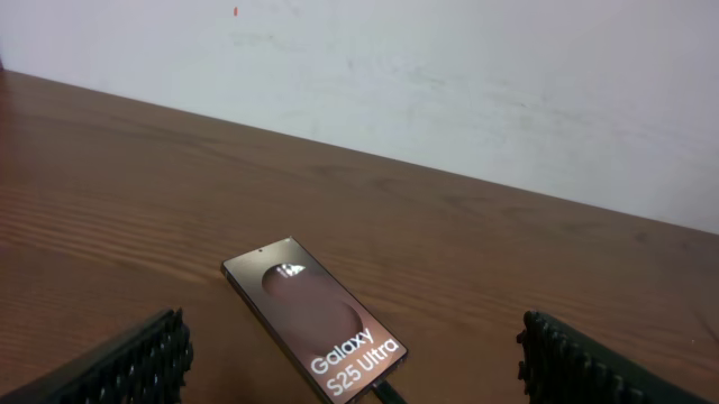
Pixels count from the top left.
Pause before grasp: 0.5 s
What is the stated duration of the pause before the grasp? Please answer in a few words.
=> 0.5 s
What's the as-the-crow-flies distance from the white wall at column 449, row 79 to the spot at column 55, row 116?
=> 54.4 centimetres
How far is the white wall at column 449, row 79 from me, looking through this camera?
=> 54.9 centimetres
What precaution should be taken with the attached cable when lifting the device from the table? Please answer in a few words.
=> Avoid pulling on the cable.
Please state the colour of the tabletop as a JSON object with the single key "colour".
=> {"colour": "brown"}
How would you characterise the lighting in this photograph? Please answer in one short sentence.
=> The lighting is rather dim, with the upper part of the scene appearing brighter than the lower part.
